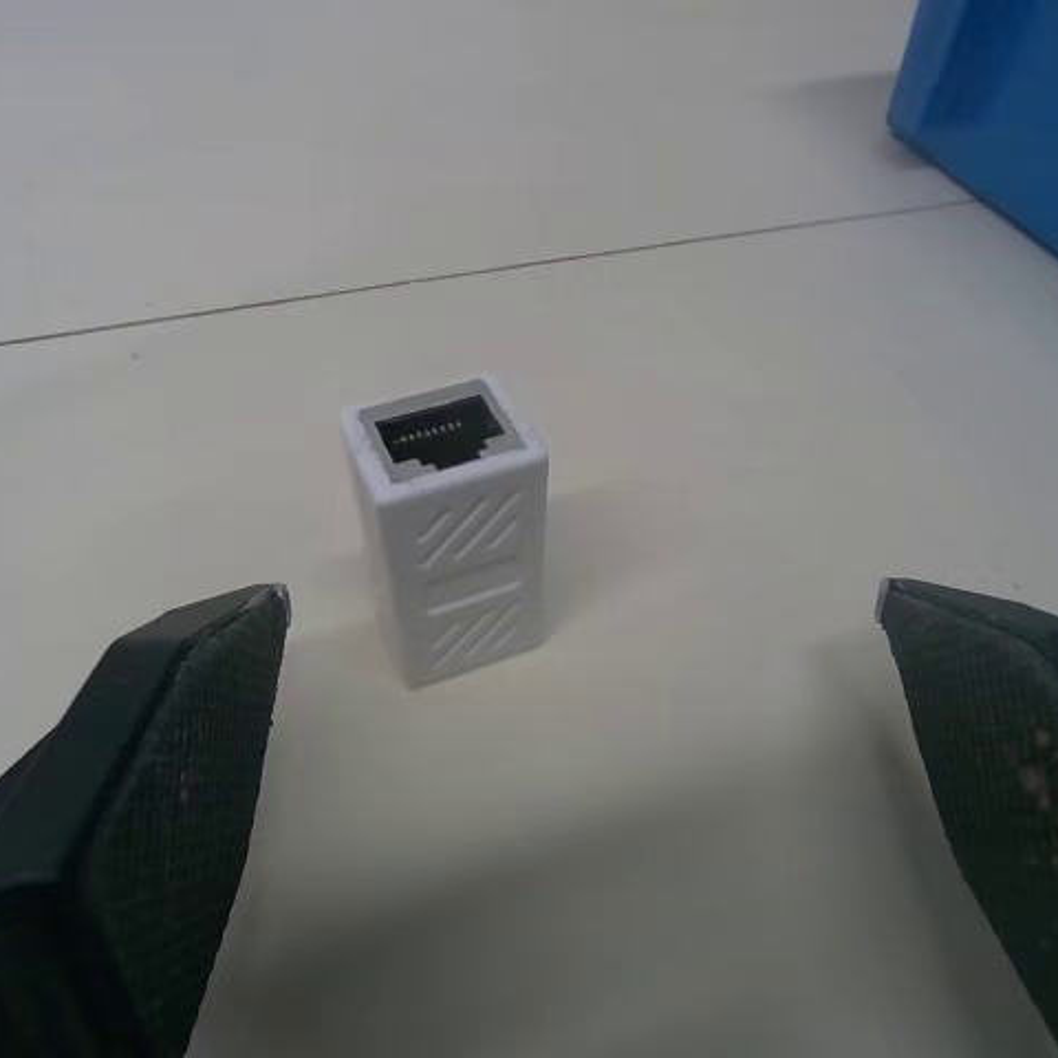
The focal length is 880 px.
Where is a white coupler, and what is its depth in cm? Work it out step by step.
Pixel: (452, 530)
Edge pixels: (377, 550), (546, 507)
Size in pixels = sqrt((546 - 377)^2 + (550 - 507)^2) = 174 px
Actual size: about 2.0 cm
Distance from the camera = focal length * actual size / size in pixels = 880 * 2.0 / 174 = 10.1 cm
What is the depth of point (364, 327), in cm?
17.4
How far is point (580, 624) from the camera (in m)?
0.122
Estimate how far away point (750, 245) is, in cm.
20.1
